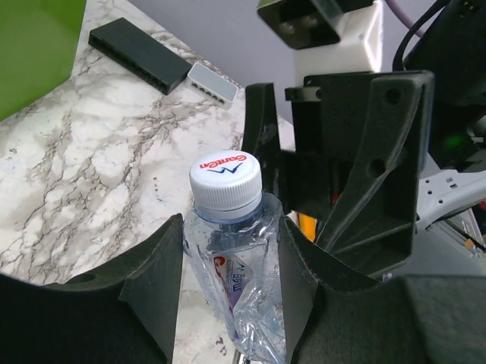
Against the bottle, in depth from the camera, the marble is farther.
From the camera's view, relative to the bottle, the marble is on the left.
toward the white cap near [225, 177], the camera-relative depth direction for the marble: closer
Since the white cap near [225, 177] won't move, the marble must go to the right in the image to meet it.
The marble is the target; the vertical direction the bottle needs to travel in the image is up.
